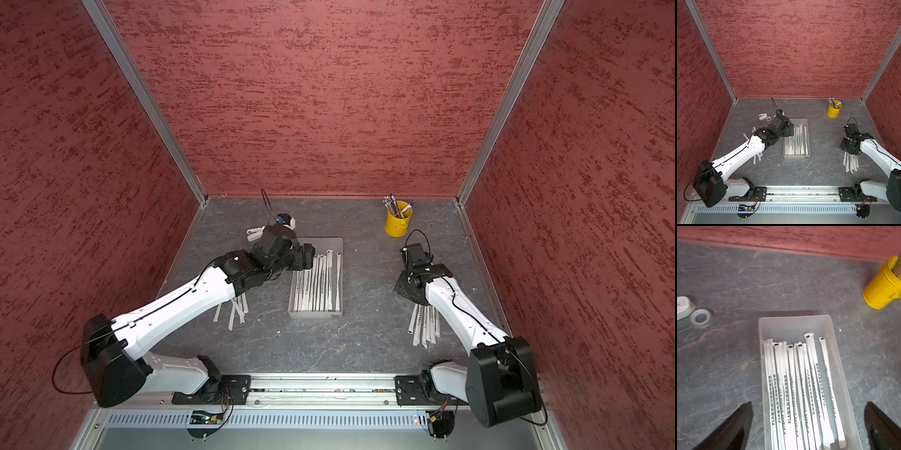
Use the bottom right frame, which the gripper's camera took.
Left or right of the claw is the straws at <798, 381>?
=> left
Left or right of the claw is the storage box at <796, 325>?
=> left
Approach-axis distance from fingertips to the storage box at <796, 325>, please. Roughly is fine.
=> about 0.25 m
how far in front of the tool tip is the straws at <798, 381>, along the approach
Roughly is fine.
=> about 0.16 m
